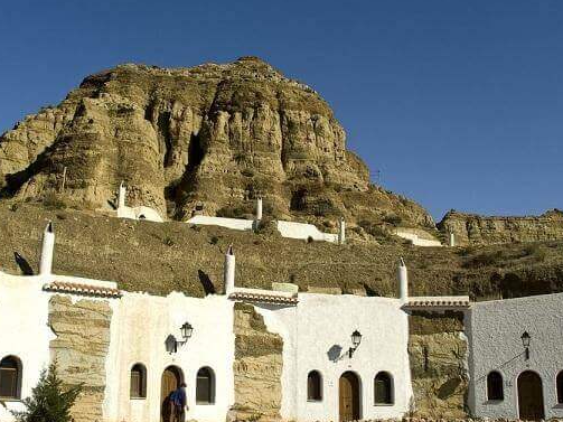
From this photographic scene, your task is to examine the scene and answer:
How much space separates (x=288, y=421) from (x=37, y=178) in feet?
133

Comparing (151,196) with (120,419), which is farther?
(151,196)

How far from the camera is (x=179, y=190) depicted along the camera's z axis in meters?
64.8

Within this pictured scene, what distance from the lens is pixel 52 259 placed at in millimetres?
21201

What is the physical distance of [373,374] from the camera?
2393 cm

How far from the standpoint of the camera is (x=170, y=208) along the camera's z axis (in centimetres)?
6201

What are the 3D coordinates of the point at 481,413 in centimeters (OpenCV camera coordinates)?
(630, 638, 2367)

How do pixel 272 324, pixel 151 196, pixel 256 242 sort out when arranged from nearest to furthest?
1. pixel 272 324
2. pixel 256 242
3. pixel 151 196

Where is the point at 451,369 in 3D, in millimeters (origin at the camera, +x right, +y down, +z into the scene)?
(5506, 5148, 24352)

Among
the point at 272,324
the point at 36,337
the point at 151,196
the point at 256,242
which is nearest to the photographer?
the point at 36,337

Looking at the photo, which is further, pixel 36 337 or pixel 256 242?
pixel 256 242

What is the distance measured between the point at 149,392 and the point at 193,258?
7288 mm

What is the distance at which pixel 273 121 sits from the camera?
7221cm

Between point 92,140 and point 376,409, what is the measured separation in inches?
1652

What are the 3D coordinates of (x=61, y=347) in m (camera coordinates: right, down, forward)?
(-5.74, 3.55, 19.29)

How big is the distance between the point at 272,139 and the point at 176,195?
1160cm

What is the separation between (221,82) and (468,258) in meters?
51.7

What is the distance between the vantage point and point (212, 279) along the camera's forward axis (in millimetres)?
24895

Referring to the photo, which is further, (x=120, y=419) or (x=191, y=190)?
(x=191, y=190)

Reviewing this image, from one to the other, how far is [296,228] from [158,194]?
17.5m

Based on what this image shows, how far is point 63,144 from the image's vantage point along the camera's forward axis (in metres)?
59.8

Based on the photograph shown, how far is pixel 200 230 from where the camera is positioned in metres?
29.4

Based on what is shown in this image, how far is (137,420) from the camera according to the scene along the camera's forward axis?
20137 mm
